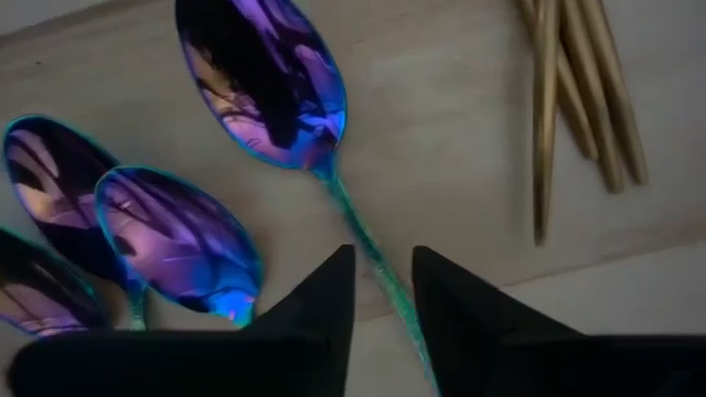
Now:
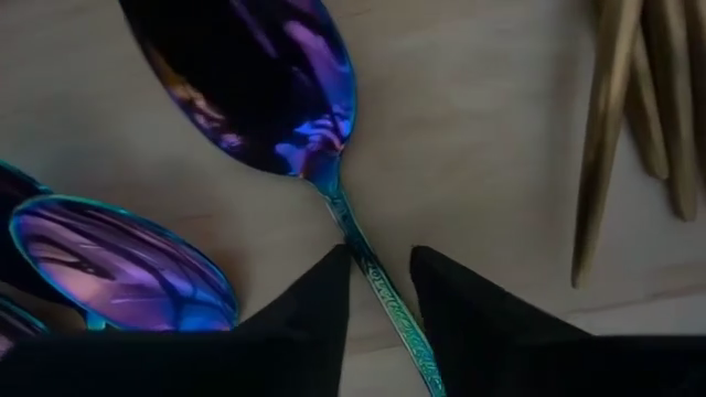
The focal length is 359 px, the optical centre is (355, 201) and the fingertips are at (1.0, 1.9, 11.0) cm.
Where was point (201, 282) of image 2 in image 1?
[240, 247]
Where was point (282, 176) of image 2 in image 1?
[290, 169]
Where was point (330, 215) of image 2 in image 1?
[332, 199]
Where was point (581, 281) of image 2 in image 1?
[544, 241]
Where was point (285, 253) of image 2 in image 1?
[299, 230]
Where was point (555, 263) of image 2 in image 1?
[517, 233]
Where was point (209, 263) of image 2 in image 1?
[243, 230]
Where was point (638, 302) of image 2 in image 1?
[592, 264]
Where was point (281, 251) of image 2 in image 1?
[296, 229]
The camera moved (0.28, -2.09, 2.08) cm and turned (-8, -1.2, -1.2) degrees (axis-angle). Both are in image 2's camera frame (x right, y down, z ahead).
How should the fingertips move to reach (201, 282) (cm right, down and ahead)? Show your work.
In image 1: (240, 247)
Lens distortion: small
With the camera's turn undone = (240, 247) rotated by (8, 1.2, 1.2) degrees = (249, 194)
Disparity in y = 194 - 282 = -88 px
Pixels from centre = 194 - 201 = -7 px
Depth = (focal length * move down - pixels from centre * move ahead) / disparity = (359 * (-2.09) - (-7) * 2.08) / (-88) = (-750.31 - (-14.56)) / (-88) = -735.75 / (-88) = 8.4 cm
Right of the camera = (x - centre x) * depth / focal length = (201 - 355) * 8.4 / 359 = -3.6 cm
Down from the camera = (y - centre y) * depth / focal length = (282 - 201) * 8.4 / 359 = 1.9 cm
From the fingertips = (right, down, depth) - fingertips = (-3.6, 1.9, 8.4) - (1.0, 1.9, 11.0) = (-4.6, 0.0, -2.6) cm
Would closing now pinch that exact spot? maybe
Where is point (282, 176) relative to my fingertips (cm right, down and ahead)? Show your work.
In image 1: (290, 169)
Lens distortion: small
With the camera's turn undone = (290, 169) rotated by (8, 1.2, 1.2) degrees = (298, 116)
Disparity in y = 116 - 176 = -60 px
Pixels from centre = 116 - 201 = -85 px
Depth = (focal length * move down - pixels from centre * move ahead) / disparity = (359 * (-2.09) - (-85) * 2.08) / (-60) = (-750.31 - (-176.8)) / (-60) = -573.51 / (-60) = 9.6 cm
Right of the camera = (x - centre x) * depth / focal length = (282 - 355) * 9.6 / 359 = -2.0 cm
Down from the camera = (y - centre y) * depth / focal length = (176 - 201) * 9.6 / 359 = -0.7 cm
From the fingertips = (right, down, depth) - fingertips = (-2.0, -0.7, 9.6) - (1.0, 1.9, 11.0) = (-3.0, -2.6, -1.4) cm
Would closing now pinch that exact spot? no
